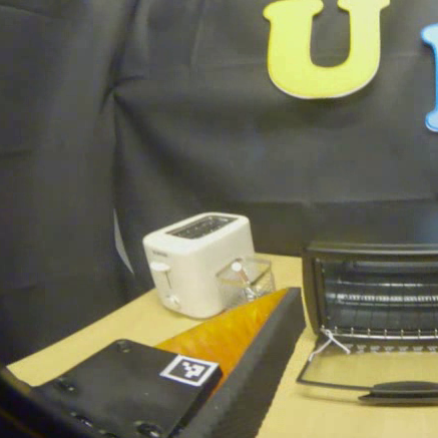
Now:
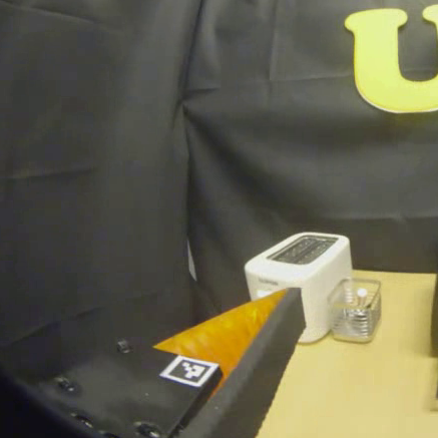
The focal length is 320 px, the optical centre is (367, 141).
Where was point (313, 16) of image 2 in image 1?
[237, 6]
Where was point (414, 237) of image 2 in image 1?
[321, 222]
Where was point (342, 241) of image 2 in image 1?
[241, 221]
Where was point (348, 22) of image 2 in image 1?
[266, 11]
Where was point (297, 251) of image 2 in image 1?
[197, 228]
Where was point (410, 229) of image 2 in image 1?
[317, 214]
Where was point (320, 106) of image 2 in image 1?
[236, 92]
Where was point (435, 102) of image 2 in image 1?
[342, 88]
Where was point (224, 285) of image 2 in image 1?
hidden
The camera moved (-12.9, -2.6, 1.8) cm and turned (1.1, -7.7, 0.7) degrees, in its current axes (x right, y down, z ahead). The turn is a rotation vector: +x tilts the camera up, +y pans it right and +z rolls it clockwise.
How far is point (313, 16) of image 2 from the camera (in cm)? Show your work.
In image 1: (237, 6)
Lens distortion: too large to triangulate
Depth ≈ 89.0 cm
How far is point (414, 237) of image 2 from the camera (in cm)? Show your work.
In image 1: (321, 222)
Lens distortion: too large to triangulate
Depth ≈ 79.1 cm
